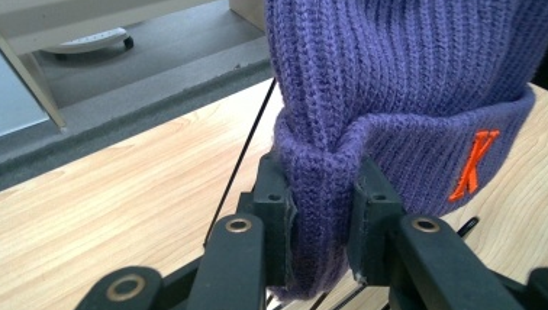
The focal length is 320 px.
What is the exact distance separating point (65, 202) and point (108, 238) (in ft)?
0.256

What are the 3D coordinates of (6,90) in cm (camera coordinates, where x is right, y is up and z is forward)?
(-91.4, 22.1, 109.4)

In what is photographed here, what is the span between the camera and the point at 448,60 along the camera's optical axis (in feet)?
0.316

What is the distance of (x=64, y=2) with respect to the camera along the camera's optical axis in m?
1.063

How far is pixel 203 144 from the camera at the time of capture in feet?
1.383

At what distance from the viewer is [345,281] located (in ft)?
0.982

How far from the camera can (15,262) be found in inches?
12.39

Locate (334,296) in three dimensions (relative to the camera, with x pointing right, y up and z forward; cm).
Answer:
(5.6, -13.2, 29.1)

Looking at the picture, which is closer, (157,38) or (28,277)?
(28,277)

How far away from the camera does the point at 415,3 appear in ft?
0.301

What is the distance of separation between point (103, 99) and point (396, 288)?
1.568 m

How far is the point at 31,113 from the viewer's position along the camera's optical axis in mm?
1184

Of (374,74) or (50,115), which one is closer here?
(374,74)

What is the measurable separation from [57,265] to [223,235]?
0.331 meters

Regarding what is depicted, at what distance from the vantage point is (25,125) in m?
1.196

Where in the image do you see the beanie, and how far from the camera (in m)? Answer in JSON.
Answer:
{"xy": [411, 93], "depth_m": 0.095}

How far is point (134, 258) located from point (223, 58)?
144.2cm
